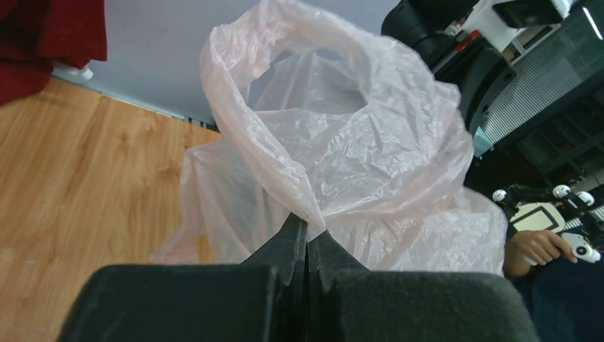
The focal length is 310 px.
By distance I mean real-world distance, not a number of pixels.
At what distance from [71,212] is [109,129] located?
0.627 ft

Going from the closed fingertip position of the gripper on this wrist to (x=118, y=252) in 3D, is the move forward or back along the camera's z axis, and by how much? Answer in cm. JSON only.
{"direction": "forward", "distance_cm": 31.6}

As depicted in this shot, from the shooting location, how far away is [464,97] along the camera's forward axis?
26.6 centimetres

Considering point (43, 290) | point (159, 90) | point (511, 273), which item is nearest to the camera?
point (43, 290)

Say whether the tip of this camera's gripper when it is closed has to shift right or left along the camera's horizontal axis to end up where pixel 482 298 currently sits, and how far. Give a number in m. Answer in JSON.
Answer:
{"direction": "right", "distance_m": 0.019}

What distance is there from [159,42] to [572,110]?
4653 mm

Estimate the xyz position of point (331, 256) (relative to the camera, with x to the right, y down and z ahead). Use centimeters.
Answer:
(0.7, 2.3, 8.6)

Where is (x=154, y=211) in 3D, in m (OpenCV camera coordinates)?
(-0.269, 0.067, 0.539)

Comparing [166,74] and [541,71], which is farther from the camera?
[541,71]

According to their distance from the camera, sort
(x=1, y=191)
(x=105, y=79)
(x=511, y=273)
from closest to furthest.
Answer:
1. (x=1, y=191)
2. (x=105, y=79)
3. (x=511, y=273)

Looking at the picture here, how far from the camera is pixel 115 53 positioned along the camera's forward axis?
0.63m

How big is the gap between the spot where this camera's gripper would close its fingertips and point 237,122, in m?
0.05

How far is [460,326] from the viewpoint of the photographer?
3.0 cm

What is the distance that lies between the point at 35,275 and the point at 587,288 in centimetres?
128.8

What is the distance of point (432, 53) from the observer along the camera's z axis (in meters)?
0.28

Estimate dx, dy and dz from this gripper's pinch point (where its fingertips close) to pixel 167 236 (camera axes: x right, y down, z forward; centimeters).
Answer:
(-23.9, 8.8, 37.6)

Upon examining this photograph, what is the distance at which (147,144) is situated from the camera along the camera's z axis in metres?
0.61

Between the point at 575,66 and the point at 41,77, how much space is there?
192.71 inches

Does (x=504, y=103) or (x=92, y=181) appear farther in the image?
(x=504, y=103)

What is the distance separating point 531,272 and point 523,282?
0.138 ft

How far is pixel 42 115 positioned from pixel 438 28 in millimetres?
626

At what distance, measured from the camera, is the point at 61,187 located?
0.47 meters

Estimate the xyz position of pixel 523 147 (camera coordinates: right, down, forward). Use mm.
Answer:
(2837, -356, 4002)

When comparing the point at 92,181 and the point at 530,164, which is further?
the point at 530,164

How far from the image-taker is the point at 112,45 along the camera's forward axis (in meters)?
0.61

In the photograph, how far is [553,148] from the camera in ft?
12.32

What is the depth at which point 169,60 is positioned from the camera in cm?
66.5
